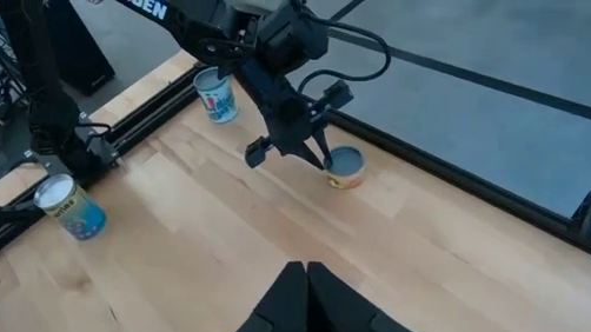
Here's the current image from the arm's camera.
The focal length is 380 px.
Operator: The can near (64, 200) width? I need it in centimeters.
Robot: 6.3 cm
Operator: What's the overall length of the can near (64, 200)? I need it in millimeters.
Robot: 117 mm
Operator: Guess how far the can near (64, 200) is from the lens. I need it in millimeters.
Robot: 596 mm
